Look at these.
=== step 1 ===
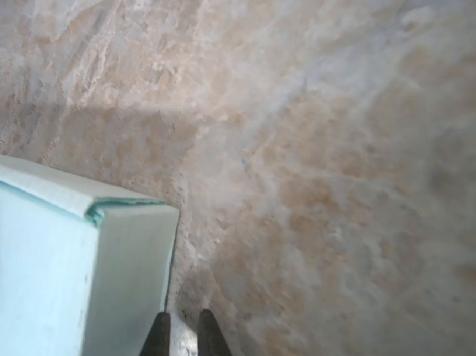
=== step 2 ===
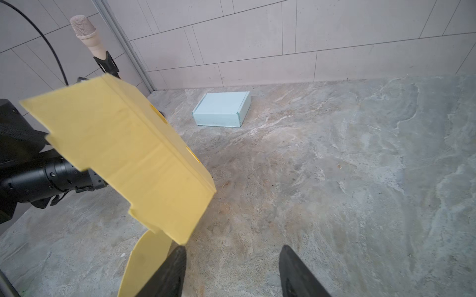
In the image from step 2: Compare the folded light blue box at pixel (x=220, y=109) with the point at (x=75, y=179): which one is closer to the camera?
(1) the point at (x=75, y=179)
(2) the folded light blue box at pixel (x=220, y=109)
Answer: 1
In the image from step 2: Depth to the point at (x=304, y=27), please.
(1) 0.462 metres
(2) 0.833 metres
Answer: 1
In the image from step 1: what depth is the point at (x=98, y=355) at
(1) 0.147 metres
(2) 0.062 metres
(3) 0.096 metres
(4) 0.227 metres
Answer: 3
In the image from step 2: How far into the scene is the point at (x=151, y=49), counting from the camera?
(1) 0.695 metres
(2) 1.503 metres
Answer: 1
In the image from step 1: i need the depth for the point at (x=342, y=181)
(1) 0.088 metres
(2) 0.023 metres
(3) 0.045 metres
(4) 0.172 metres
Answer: 1
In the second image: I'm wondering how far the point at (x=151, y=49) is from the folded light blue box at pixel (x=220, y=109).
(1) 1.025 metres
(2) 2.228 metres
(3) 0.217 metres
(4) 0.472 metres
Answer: 4
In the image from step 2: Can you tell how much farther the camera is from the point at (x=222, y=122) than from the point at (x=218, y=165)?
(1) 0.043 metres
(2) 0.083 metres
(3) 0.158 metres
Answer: 2
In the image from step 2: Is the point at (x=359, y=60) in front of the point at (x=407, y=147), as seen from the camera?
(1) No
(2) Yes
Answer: 1
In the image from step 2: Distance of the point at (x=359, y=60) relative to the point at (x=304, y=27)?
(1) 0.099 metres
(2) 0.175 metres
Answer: 2
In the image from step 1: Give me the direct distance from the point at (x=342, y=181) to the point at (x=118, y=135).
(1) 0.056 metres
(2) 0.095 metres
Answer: 2
